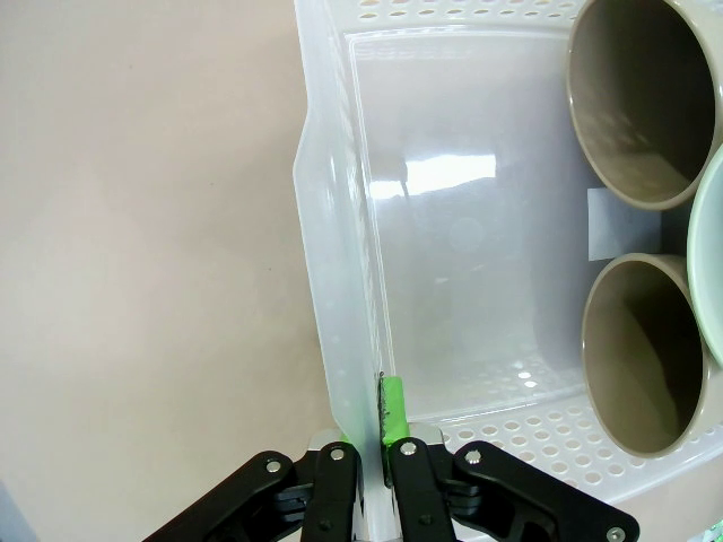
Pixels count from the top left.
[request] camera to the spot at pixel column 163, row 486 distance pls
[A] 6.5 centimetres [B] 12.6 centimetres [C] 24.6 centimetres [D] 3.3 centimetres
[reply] [C] 24.6 centimetres
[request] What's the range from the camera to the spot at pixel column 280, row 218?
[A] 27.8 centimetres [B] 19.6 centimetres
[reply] [B] 19.6 centimetres
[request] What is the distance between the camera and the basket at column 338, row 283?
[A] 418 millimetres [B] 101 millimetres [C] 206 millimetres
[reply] [B] 101 millimetres
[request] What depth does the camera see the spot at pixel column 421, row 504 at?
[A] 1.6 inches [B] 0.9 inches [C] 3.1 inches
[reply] [C] 3.1 inches
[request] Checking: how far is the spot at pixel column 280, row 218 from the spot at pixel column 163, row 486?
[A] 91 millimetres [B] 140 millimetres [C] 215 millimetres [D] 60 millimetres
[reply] [C] 215 millimetres
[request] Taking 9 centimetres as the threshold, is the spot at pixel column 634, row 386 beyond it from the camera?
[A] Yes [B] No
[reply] [A] Yes
